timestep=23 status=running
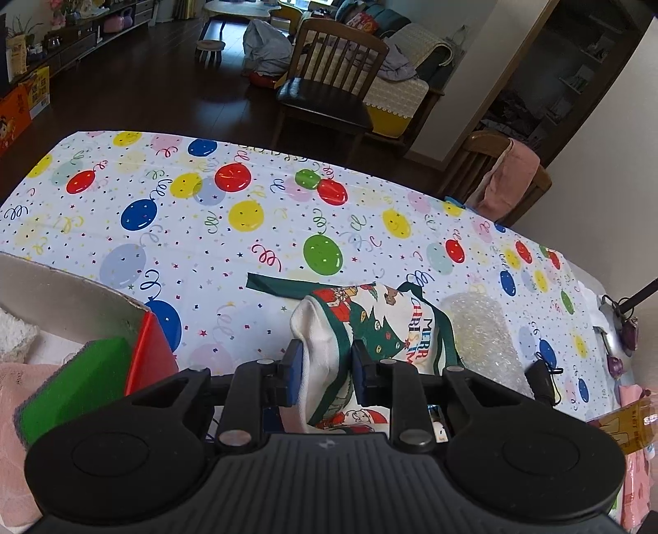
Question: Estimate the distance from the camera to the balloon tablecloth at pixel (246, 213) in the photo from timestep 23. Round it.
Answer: Roughly 32 centimetres

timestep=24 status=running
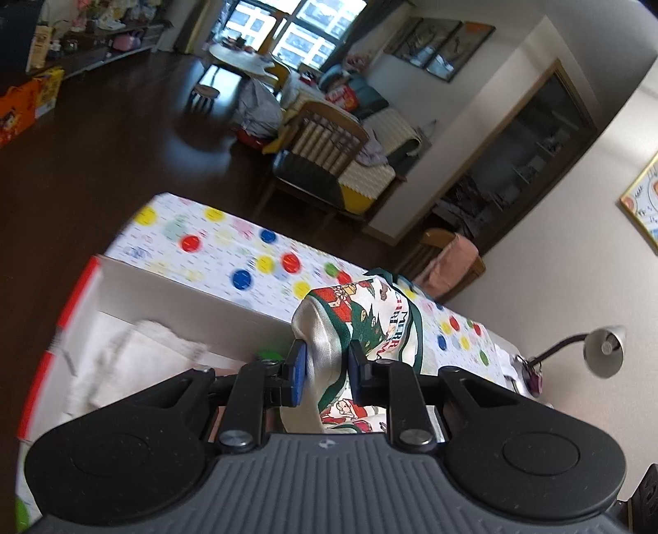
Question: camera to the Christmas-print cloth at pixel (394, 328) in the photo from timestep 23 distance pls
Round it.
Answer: Roughly 16 centimetres

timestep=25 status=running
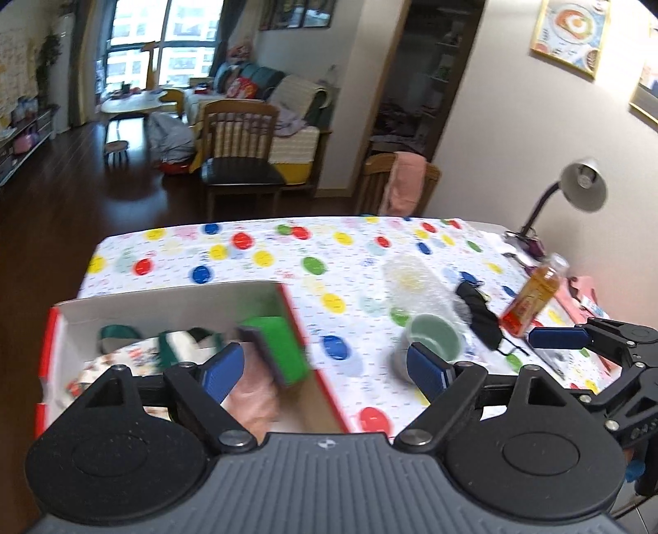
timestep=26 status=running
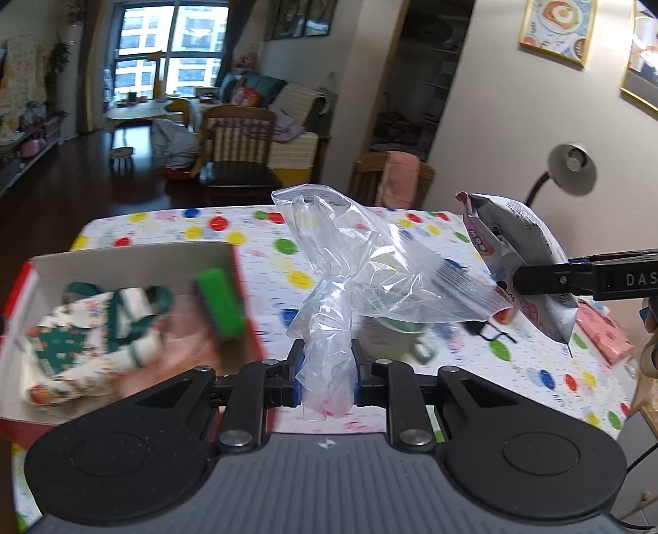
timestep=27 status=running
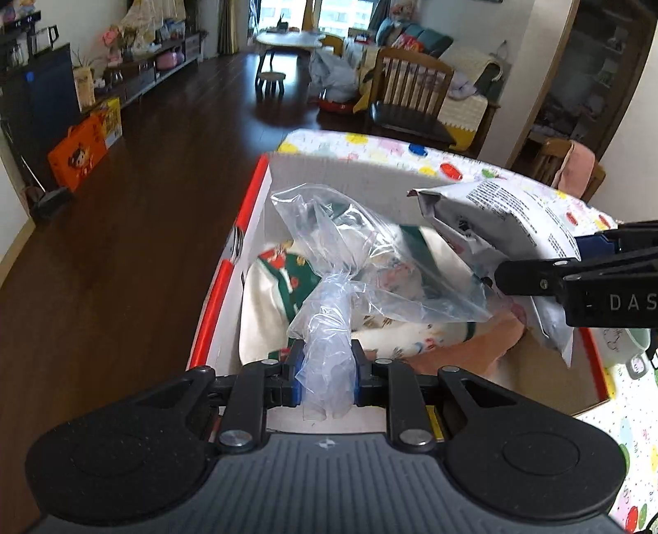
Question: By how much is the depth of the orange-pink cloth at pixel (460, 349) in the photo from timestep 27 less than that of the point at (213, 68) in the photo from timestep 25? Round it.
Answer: 330 centimetres

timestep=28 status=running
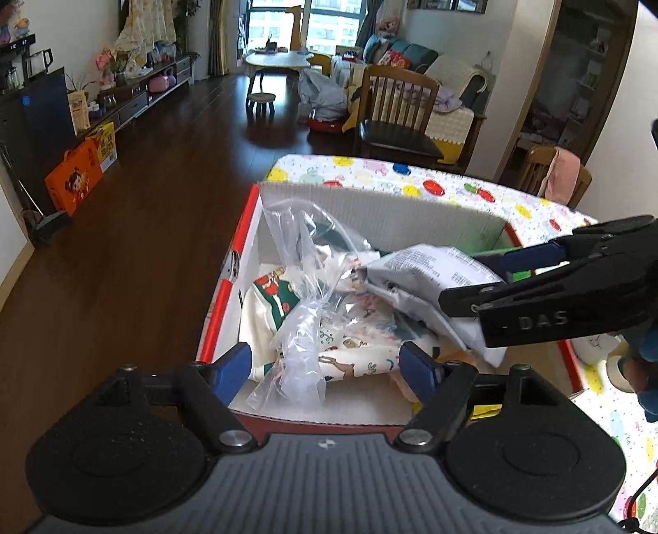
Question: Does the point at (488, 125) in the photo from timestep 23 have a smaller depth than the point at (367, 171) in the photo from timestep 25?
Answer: No

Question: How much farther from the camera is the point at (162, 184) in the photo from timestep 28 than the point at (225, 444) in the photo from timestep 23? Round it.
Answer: 160 centimetres

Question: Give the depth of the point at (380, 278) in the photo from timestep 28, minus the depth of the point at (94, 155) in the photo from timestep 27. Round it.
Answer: -124 centimetres

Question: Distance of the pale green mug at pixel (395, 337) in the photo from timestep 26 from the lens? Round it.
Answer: Roughly 35 centimetres

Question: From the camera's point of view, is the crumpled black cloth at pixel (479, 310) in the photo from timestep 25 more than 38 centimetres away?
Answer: Yes

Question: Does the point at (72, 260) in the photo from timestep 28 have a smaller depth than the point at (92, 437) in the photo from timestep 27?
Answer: No

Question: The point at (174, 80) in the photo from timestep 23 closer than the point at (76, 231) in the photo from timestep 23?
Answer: No

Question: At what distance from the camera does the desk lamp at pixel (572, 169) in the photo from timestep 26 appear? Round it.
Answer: Roughly 53 centimetres

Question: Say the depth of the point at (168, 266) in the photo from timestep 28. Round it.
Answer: Roughly 123 centimetres

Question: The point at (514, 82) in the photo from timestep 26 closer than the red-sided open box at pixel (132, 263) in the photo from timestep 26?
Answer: No

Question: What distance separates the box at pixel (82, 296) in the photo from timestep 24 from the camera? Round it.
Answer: Roughly 23 centimetres

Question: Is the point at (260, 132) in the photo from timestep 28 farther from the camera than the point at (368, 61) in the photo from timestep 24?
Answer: No

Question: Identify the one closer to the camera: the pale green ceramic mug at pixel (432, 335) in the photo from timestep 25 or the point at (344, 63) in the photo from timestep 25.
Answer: The pale green ceramic mug at pixel (432, 335) in the photo from timestep 25

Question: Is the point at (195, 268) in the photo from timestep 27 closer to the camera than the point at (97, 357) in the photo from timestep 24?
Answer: No

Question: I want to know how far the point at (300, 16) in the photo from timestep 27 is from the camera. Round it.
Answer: Roughly 321 centimetres

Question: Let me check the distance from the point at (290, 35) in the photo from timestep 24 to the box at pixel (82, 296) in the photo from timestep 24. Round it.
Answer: Roughly 481 centimetres

